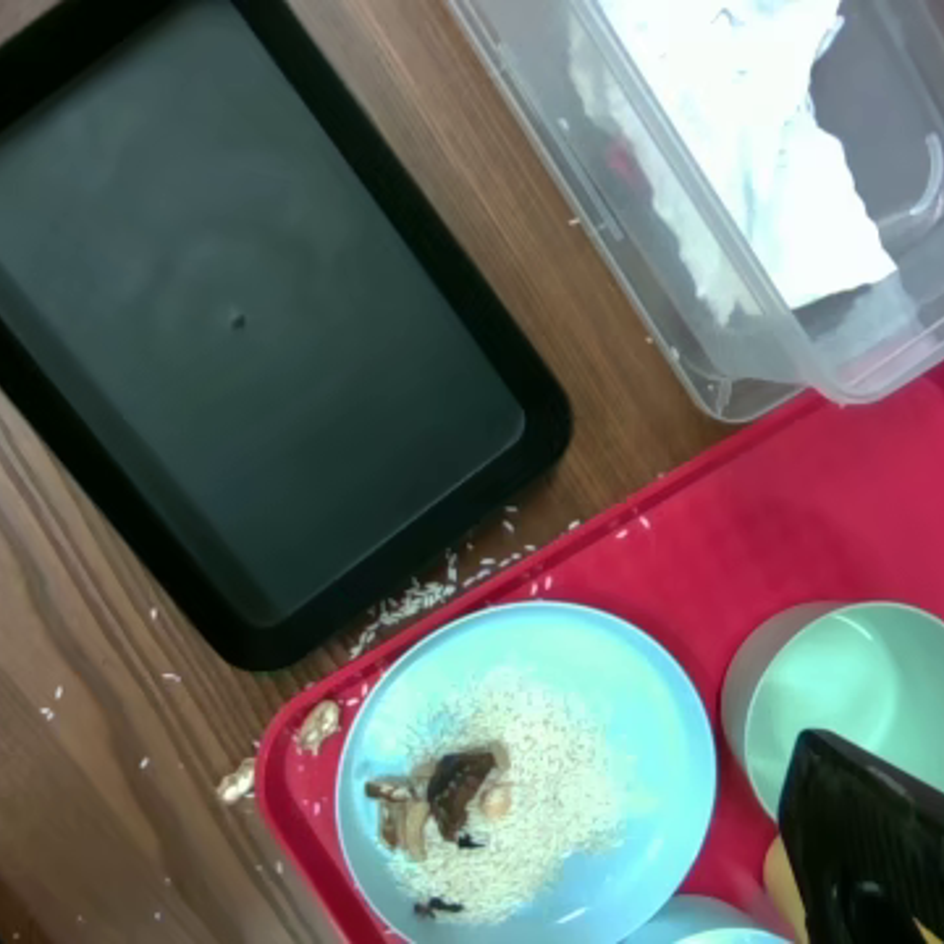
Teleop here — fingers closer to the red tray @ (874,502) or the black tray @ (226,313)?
the black tray

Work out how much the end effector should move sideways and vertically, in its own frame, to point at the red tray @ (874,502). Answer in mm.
255 millimeters to the right and 131 millimeters down

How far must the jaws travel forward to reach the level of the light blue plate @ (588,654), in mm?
266 millimeters

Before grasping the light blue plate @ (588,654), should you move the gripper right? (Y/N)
Y

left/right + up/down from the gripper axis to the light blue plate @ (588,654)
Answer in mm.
104 millimeters to the right and 191 millimeters down

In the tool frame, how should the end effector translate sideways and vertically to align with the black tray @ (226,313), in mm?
70 millimeters to the left and 35 millimeters down

